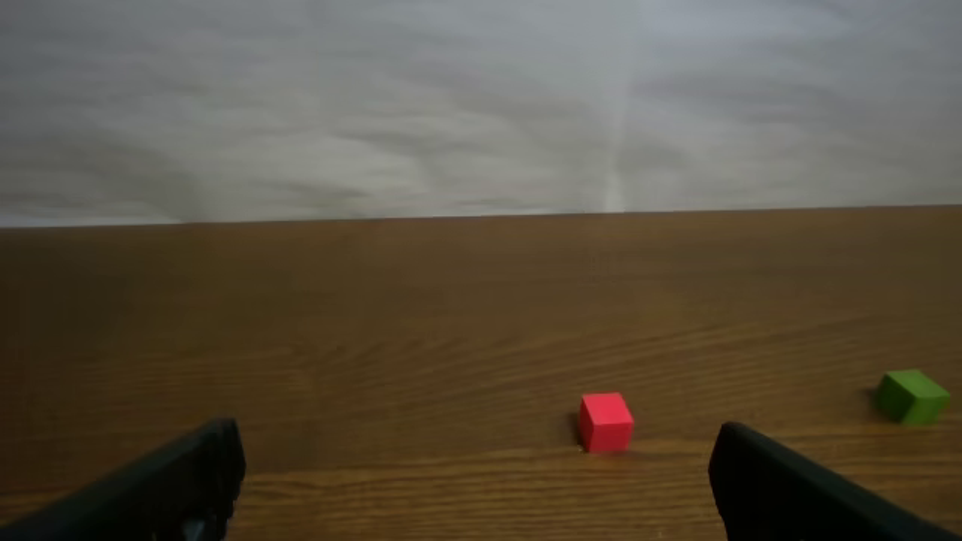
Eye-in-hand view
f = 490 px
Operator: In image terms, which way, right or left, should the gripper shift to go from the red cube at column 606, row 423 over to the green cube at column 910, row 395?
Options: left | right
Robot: right
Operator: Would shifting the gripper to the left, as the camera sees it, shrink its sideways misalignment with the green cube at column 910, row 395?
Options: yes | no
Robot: no
